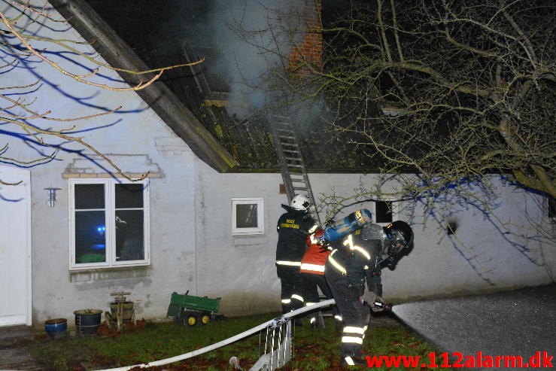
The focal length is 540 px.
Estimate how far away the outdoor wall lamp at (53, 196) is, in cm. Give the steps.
Edge pixels: (52, 187), (52, 207)
Physical span: about 33.7 cm
Apparent span = 207 - 187 = 20 px
Depth = focal length * physical span / apparent span = 540 * 33.7 / 20 = 909.9 cm
